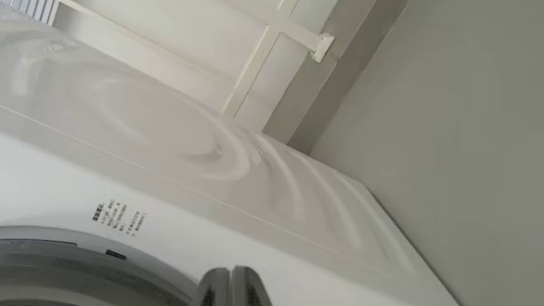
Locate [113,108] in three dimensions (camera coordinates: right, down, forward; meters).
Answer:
(-0.198, -0.055, 0.571)

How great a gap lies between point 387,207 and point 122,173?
0.58 m

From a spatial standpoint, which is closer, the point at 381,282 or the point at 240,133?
the point at 381,282

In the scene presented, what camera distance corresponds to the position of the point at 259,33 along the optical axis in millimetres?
1427

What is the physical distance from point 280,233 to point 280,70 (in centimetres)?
101.5

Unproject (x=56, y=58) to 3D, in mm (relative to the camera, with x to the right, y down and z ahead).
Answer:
(-294, -128, 625)

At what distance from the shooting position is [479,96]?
0.82 metres

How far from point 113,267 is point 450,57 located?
2.525 feet

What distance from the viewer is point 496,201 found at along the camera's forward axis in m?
0.68

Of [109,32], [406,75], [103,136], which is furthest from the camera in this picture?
[109,32]

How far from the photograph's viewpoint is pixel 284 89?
149.0cm

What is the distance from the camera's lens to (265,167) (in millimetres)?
702

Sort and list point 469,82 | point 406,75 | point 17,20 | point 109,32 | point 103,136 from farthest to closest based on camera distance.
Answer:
point 109,32 > point 406,75 > point 469,82 > point 17,20 > point 103,136

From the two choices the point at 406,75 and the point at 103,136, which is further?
the point at 406,75

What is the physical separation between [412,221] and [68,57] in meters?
0.60

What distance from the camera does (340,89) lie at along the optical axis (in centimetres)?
126.5

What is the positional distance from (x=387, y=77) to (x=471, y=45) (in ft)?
0.78

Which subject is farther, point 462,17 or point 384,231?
point 462,17

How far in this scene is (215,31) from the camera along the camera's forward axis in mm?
1415

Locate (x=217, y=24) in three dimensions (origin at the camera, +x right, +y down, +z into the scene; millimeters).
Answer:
(-166, -365, 1409)

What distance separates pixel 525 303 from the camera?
0.56 m

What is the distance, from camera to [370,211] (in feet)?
2.60

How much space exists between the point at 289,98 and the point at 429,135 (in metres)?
0.60
